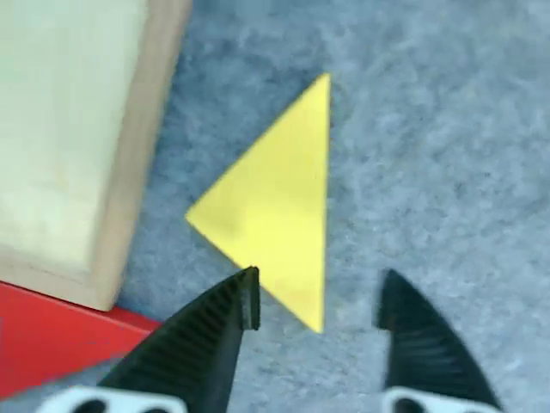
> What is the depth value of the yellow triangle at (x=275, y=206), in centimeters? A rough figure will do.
Roughly 14 centimeters
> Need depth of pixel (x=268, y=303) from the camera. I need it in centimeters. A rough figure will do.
Roughly 16 centimeters
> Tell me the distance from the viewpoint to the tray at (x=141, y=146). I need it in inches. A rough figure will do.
Roughly 5 inches
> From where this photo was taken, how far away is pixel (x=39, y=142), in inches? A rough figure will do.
Roughly 5 inches
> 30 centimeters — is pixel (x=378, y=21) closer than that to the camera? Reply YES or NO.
YES
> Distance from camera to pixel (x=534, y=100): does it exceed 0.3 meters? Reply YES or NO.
NO
